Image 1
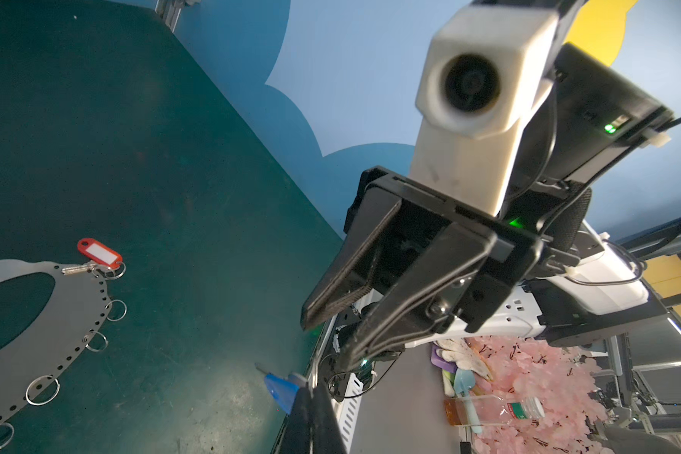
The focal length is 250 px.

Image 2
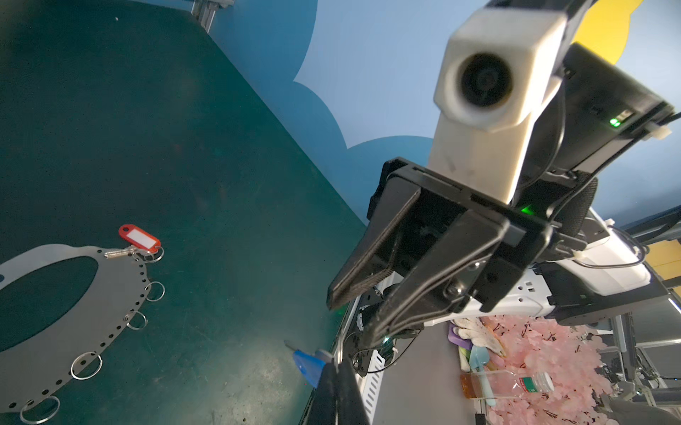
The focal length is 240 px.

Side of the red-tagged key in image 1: left.
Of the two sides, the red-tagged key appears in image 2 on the left.
